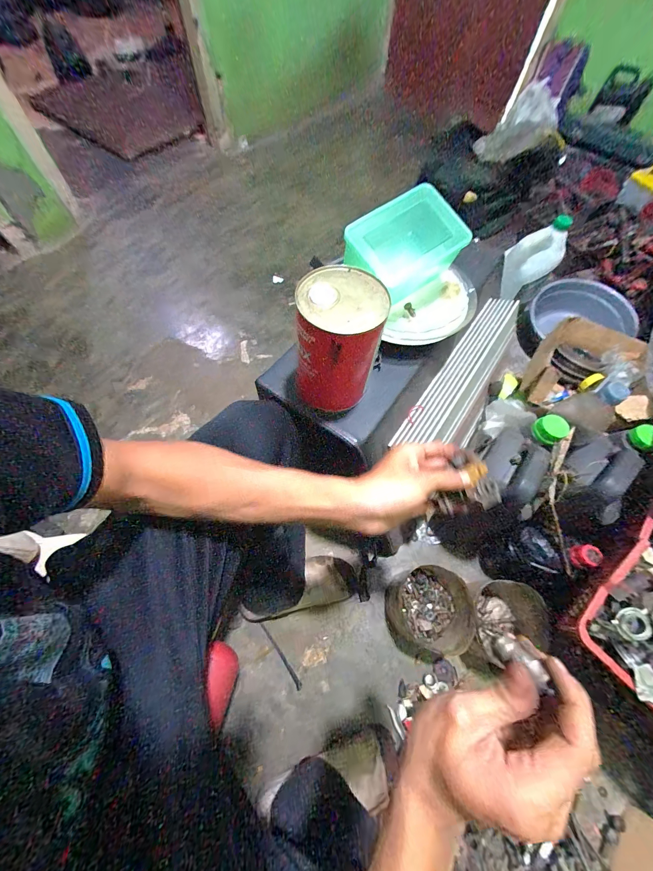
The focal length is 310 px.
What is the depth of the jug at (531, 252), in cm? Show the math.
Endpoints: (571, 216), (501, 298)
Real size ≈ 28.6 cm
Size in pixels = √((571 - 501)² + (298 - 216)²) = 108 px
Distance = focal length × real size / size in pixels = 310 × 28.6 / 108 = 82.1 cm
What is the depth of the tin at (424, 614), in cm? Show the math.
Endpoints: (430, 565), (430, 663)
Real size ≈ 20.3 cm
Size in pixels = 663 - 565 = 98 px
Distance = focal length × real size / size in pixels = 310 × 20.3 / 98 = 64.2 cm
